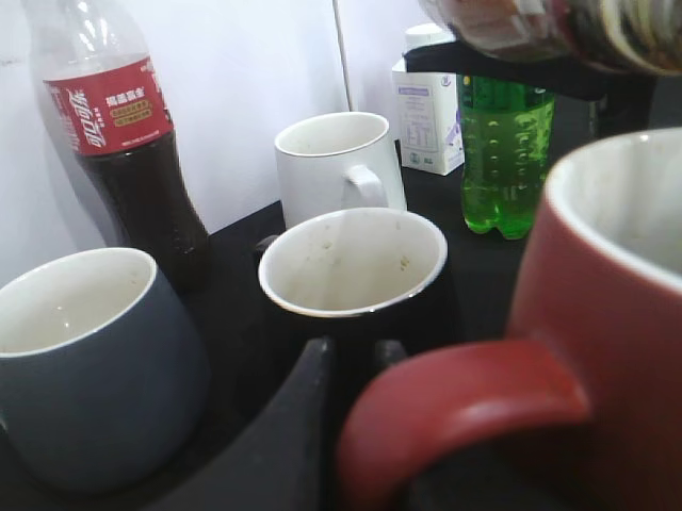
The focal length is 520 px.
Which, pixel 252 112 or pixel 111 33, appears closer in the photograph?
pixel 111 33

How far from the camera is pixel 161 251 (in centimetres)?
34.3

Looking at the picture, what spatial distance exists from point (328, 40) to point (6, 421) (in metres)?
0.381

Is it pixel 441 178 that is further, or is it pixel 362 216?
pixel 441 178

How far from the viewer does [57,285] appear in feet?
0.843

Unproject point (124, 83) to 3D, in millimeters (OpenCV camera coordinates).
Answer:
(-120, -86, 293)

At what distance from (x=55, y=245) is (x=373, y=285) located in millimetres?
234

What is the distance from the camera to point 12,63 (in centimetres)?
31.7

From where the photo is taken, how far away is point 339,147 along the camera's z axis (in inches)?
14.97

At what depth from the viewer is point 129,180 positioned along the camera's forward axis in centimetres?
31.7

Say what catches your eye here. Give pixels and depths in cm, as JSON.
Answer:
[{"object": "white mug", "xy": [336, 160], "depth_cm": 32.0}, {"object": "small white carton", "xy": [428, 118], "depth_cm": 44.7}]

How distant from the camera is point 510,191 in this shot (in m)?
0.333

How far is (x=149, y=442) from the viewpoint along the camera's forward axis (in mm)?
225

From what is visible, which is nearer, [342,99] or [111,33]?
[111,33]

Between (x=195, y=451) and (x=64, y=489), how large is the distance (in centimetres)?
5.6

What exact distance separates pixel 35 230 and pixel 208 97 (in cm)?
15.4

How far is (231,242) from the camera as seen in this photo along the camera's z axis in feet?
1.355

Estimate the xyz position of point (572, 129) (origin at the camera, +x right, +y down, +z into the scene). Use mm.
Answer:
(212, -99, 482)
